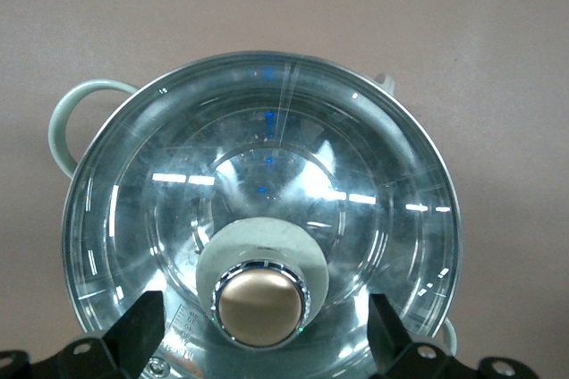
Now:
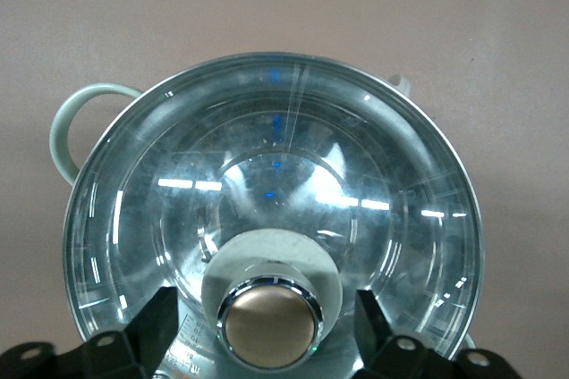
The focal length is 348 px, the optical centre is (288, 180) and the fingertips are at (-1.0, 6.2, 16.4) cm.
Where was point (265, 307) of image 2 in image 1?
[256, 289]
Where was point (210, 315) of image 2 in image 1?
[204, 300]
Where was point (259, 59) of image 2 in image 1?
[250, 57]
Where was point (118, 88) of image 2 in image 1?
[115, 84]
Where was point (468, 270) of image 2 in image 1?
[449, 261]
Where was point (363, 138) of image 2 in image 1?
[349, 133]
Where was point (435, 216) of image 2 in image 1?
[418, 210]
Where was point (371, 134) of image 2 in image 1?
[357, 129]
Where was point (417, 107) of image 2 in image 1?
[400, 105]
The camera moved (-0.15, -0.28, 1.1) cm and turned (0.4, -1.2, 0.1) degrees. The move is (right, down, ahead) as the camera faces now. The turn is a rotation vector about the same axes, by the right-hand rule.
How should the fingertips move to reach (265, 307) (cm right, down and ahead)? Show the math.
Match in image 1: (256, 289)
Lens distortion: small
With the camera's turn undone = (256, 289) rotated by (-0.4, 1.2, -0.1) degrees = (263, 292)
Disparity in y = 292 − 307 = -15 px
Pixels from centre = 292 − 180 = 112 px
Depth = (focal length × move down − pixels from centre × move ahead) / disparity = (348 × (-0.28) − 112 × 1.1) / (-15) = (-97.44 − 123.2) / (-15) = -220.64 / (-15) = 14.7 cm
Right of the camera = (x − centre x) × depth / focal length = (265 − 288) × 14.7 / 348 = -1.0 cm
Down from the camera = (y − centre y) × depth / focal length = (307 − 180) × 14.7 / 348 = 5.4 cm
From the fingertips = (right, down, depth) − fingertips = (-1.0, 5.4, 14.7) − (-1.0, 6.2, 16.4) = (0.0, -0.8, -1.7) cm
Between the fingers? yes
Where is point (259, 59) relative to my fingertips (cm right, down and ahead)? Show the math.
Match in image 1: (250, 57)
Lens distortion: small
With the camera's turn undone = (250, 57) rotated by (-0.4, 1.2, -0.1) degrees = (257, 60)
Disparity in x = 257 − 259 = -2 px, too small to triangulate
Depth by eye ≈ 18.2 cm
Right of the camera = (x − centre x) × depth / focal length = (259 − 288) × 18.2 / 348 = -1.5 cm
Down from the camera = (y − centre y) × depth / focal length = (59 − 180) × 18.2 / 348 = -6.3 cm
From the fingertips = (right, down, depth) − fingertips = (-1.5, -6.3, 18.2) − (-1.0, 6.2, 16.4) = (-0.5, -12.5, 1.8) cm
Between the fingers? no
